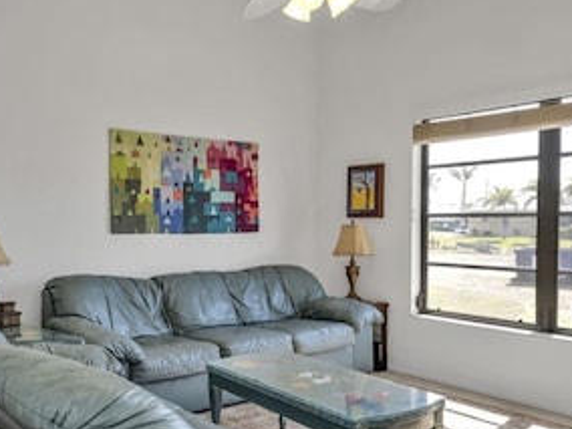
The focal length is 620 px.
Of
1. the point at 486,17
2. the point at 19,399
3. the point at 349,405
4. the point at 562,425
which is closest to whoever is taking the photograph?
the point at 19,399

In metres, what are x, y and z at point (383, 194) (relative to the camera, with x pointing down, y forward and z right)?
(-0.15, 5.46, 0.79)

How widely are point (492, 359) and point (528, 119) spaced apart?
1698mm

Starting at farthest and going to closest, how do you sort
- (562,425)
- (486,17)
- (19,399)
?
(486,17), (562,425), (19,399)

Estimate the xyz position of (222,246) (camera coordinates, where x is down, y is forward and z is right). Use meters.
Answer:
(0.29, 5.28, -0.56)

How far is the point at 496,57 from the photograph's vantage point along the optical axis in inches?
189

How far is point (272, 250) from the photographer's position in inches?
223

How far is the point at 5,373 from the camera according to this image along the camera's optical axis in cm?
142

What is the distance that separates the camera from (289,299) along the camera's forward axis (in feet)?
17.1

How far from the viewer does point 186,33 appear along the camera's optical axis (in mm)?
5095

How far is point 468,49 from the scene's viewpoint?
4.96 meters

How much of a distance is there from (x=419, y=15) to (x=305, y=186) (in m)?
1.68

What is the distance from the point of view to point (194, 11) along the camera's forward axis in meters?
5.15

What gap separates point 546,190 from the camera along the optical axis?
4642 millimetres

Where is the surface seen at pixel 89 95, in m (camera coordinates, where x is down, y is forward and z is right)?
(-0.85, 4.46, -1.44)

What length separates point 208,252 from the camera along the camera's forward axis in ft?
17.0

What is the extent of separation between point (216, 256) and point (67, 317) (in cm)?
163

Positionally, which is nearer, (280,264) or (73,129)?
(73,129)

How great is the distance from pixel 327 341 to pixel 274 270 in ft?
3.16

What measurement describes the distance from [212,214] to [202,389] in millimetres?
1706

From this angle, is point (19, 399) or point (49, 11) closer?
point (19, 399)

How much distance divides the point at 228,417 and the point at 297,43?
139 inches

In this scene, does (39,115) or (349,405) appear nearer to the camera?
(349,405)
